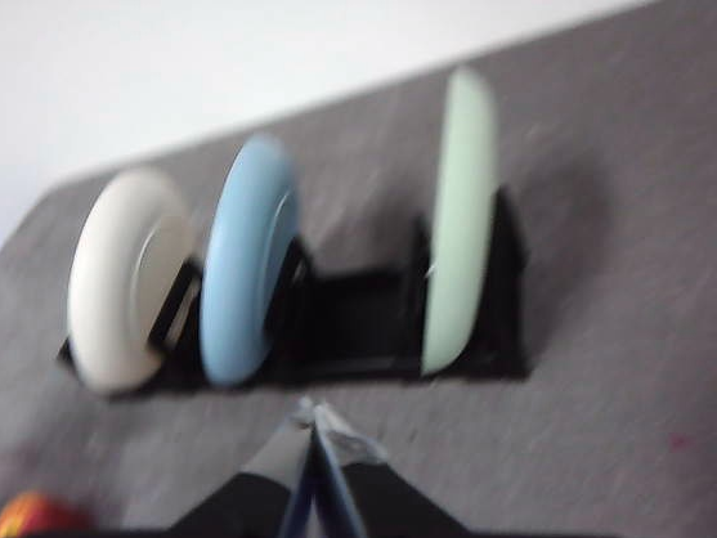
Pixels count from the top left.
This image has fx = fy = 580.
Quick one: fingertip distance to the apple at 27,515? Use m. Number only.
Answer: 0.389
